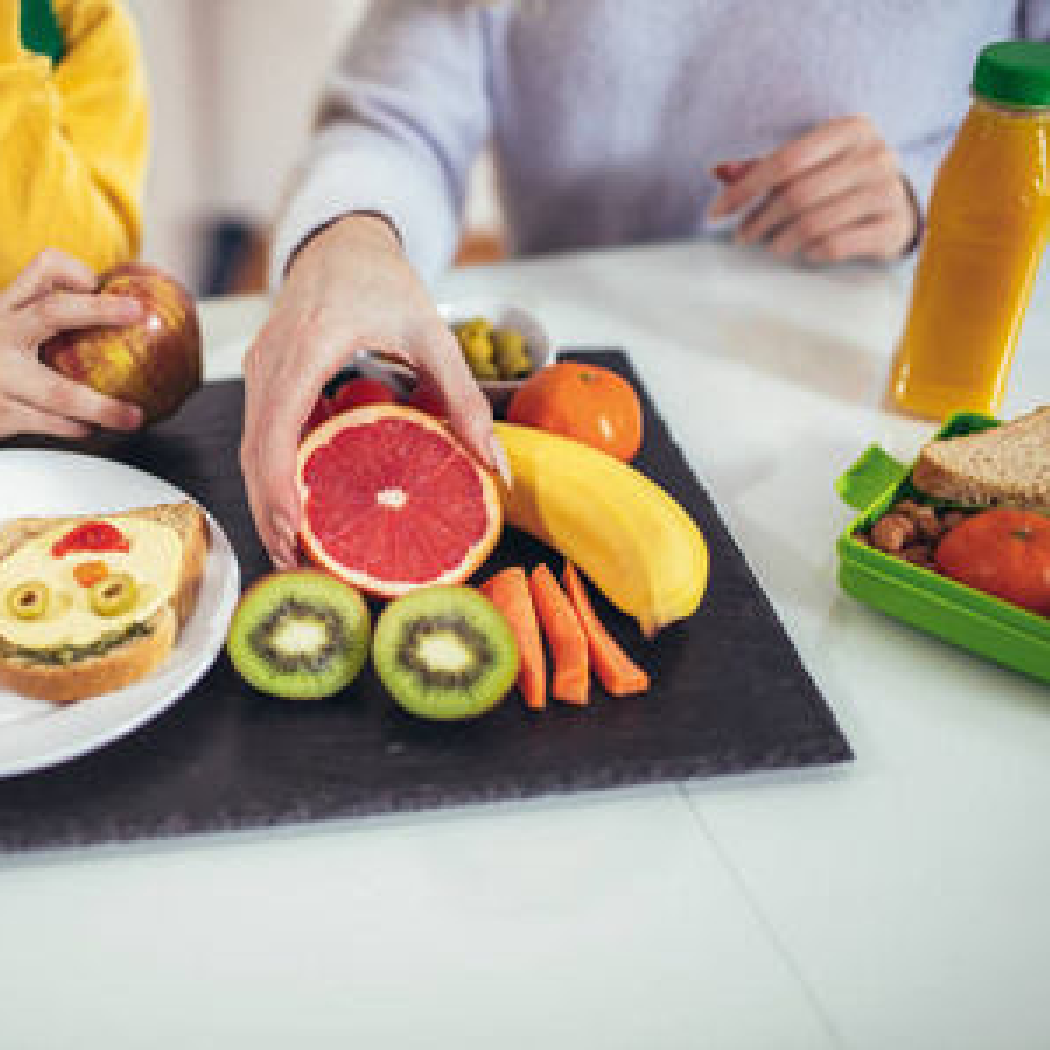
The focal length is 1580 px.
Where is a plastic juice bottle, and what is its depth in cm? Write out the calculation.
Position in the image: (985, 236)
Opposite edges: (936, 418), (1034, 43)
Size in the image = sqrt((1034 - 936)**2 + (418 - 43)**2) = 388 px
Real size ~ 18.6 cm
Depth = focal length * real size / size in the image = 1580 * 18.6 / 388 = 75.7 cm
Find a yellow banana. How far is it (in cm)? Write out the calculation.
Position in the image: (607, 523)
Opposite edges: (498, 432), (698, 603)
Size in the image = sqrt((698 - 498)**2 + (603 - 432)**2) = 263 px
Real size ~ 11.6 cm
Depth = focal length * real size / size in the image = 1580 * 11.6 / 263 = 69.7 cm
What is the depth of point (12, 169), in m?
0.859
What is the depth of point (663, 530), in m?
0.682
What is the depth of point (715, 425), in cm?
83.9
